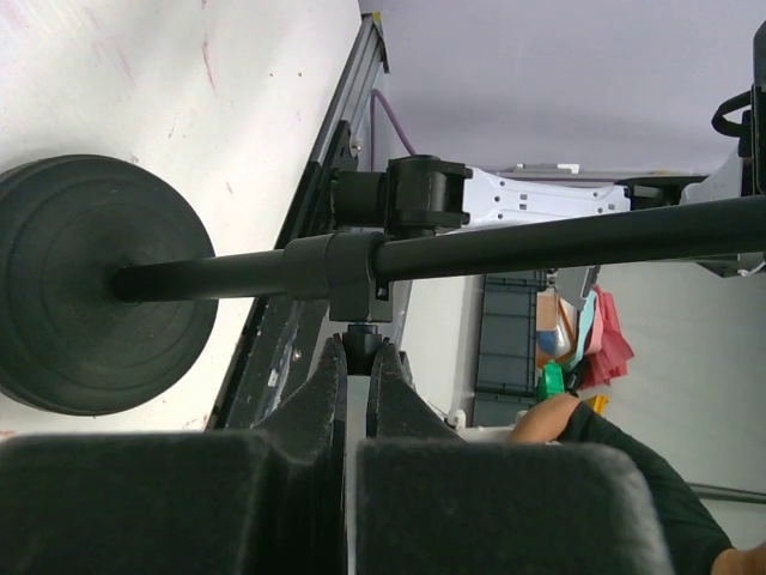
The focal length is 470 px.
Prompt: Find the left/right offset of the collar at (341, 258) relative to the tips of the gripper. Measure in mm.
Response: 5 millimeters to the left.

